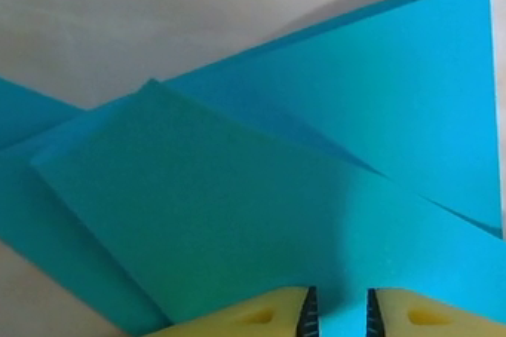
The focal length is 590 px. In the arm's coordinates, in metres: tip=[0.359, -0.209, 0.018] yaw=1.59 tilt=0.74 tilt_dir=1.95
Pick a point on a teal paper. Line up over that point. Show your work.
Teal paper: pixel (218, 214)
Going straight down, the gripper lands at: (329, 306)
Gap right in the image ≈ -0.019 m
Gap up in the image ≈ 0.021 m
Image right, in the arm's axes = (cos(yaw), sin(yaw)) = (cos(1.59), sin(1.59)) = (-0.019, 1.000)
Image up, in the arm's axes = (-sin(yaw), cos(yaw)) = (-1.000, -0.019)
Move = gap right · image right + gap up · image up = -0.019 · (-0.019, 1.000) + 0.021 · (-1.000, -0.019) = (-0.021, -0.019) m
Goal = tip + move = (0.359, -0.209) + (-0.021, -0.019) = (0.338, -0.228) m
Distance to move = √((-0.021)² + (-0.019)²) = 0.028 m
Lined up already (within 0.02 m)? 0.028 ≥ 0.02, so no
